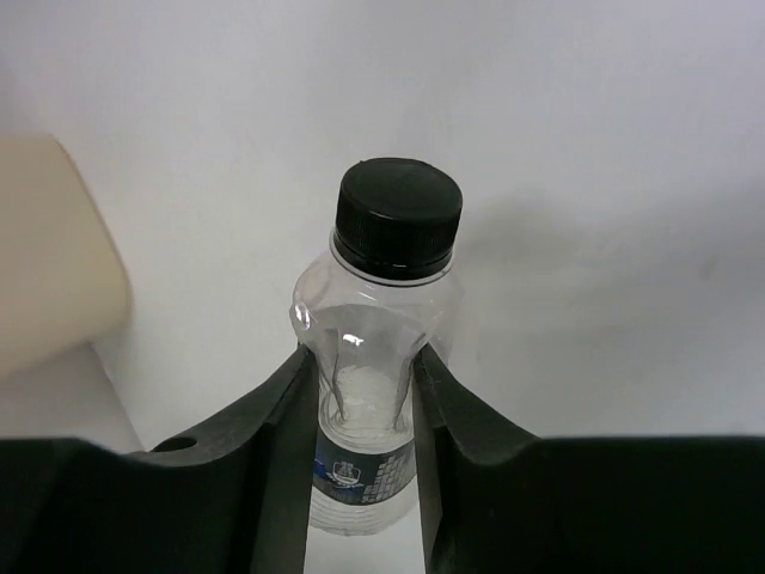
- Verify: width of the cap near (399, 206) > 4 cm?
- Nope
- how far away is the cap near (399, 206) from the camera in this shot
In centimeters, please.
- About 11.1 cm
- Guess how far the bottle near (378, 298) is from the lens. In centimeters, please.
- About 11.9 cm
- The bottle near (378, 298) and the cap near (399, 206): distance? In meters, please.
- About 0.024 m
